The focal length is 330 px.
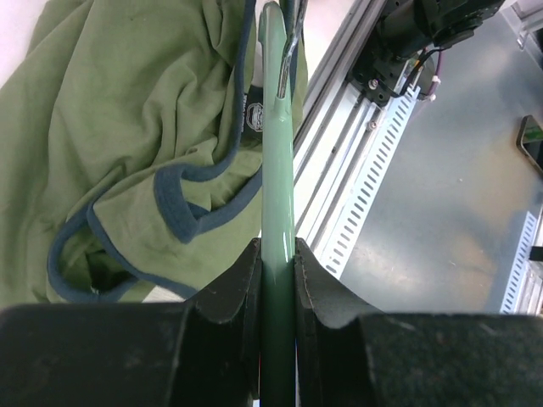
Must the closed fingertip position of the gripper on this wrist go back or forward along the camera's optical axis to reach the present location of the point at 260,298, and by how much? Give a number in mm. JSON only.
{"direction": "back", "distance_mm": 46}

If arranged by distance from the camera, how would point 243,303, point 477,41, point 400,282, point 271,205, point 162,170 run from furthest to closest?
point 477,41
point 400,282
point 162,170
point 271,205
point 243,303

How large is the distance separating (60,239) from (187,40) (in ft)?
0.636

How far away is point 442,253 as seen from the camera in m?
0.501

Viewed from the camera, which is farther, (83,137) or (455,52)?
(455,52)

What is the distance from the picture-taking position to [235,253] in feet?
0.972

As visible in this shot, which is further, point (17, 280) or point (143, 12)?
point (143, 12)

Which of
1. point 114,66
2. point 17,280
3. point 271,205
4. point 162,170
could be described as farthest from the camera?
point 114,66

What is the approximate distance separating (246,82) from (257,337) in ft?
0.950

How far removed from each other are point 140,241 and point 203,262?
7.6 centimetres

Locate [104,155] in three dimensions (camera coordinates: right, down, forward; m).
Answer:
(-0.126, -0.036, 0.243)

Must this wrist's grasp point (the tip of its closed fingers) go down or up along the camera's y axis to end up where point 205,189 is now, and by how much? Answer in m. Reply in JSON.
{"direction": "up", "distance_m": 0.031}

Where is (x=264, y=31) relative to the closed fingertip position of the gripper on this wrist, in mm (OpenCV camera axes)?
(-6, -100, 5)

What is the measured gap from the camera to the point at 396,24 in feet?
1.367

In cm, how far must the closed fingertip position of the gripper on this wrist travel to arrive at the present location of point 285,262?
3.8

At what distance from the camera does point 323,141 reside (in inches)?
16.20

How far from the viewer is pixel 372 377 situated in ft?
0.102

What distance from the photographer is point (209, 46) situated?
0.303 metres

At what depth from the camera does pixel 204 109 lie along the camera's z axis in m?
0.285

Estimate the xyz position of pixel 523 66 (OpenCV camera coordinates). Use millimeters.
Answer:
(480, -267, 636)

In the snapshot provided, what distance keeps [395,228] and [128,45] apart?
1.247ft

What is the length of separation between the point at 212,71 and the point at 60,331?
308mm

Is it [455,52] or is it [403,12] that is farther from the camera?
[455,52]

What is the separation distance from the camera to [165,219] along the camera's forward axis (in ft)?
0.646

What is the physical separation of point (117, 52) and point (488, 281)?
0.619m

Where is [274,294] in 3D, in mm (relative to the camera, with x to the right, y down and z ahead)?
(0, 29, 106)

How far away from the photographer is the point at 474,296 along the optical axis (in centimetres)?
53.5
